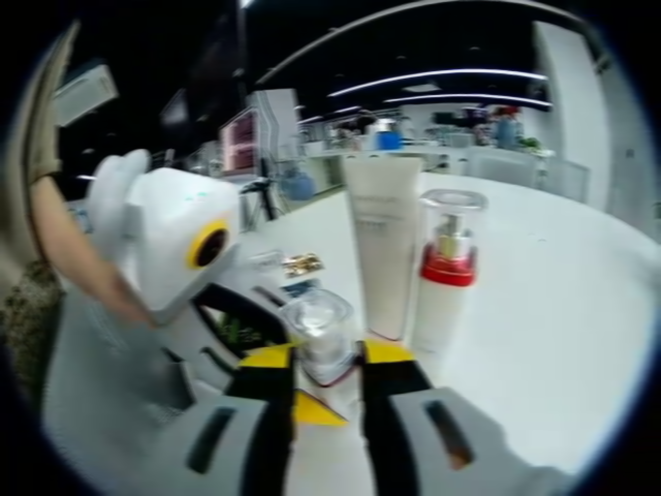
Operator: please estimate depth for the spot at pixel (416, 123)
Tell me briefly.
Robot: It's about 4.385 meters away.
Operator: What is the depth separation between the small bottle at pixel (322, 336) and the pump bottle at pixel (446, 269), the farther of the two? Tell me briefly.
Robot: By about 0.023 meters.
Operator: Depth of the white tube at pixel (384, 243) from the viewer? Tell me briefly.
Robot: About 0.144 meters from the camera.
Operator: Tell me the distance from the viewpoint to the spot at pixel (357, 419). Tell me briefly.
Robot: About 0.143 meters.
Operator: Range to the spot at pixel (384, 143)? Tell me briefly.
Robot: 2.578 meters or so.
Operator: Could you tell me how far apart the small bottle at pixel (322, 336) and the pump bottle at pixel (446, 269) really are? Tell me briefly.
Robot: Straight line: 0.079 meters.
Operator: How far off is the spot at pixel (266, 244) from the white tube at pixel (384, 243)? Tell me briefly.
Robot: Approximately 0.406 meters.
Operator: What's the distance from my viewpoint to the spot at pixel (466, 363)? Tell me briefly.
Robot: About 0.163 meters.
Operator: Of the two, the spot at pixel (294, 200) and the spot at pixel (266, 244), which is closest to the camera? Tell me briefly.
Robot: Pretty sure it's the spot at pixel (266, 244).
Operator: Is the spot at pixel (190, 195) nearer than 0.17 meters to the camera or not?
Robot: yes
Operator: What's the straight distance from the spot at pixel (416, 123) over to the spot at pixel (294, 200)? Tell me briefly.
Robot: approx 3.666 meters
